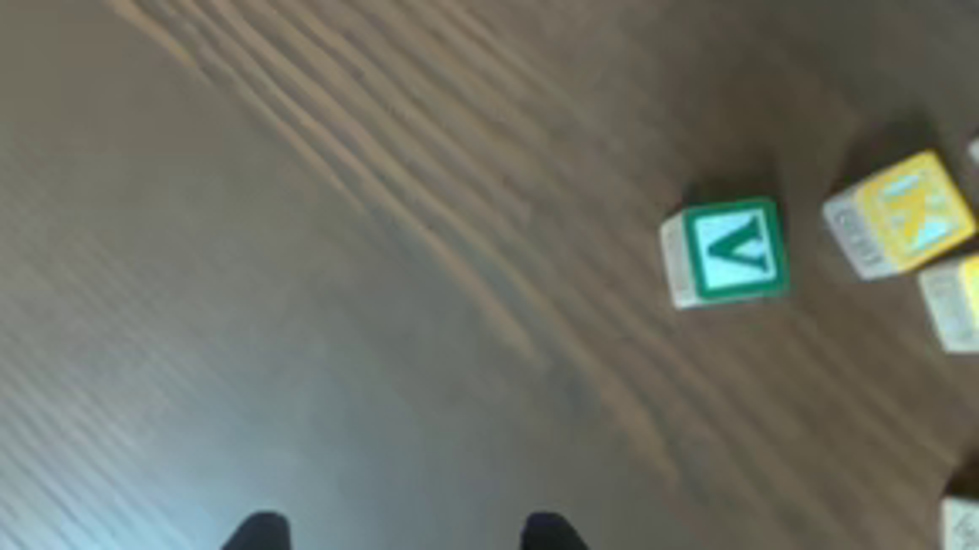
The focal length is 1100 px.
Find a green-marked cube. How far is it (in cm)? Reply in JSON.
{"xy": [727, 261], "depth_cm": 34.9}
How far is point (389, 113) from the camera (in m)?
0.389
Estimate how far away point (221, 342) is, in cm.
37.6
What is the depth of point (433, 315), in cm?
37.7
